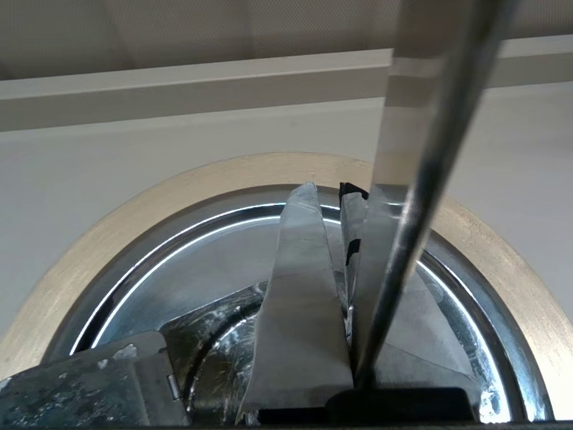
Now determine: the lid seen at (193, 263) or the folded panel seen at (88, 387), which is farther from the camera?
The lid
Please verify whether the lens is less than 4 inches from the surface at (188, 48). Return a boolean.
False
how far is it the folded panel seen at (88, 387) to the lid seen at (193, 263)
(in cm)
Roughly 7.3 centimetres
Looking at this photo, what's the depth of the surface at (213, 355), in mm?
Roughly 194 millimetres
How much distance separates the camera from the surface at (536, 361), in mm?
Roughly 192 millimetres
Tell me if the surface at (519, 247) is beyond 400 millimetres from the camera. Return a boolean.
False
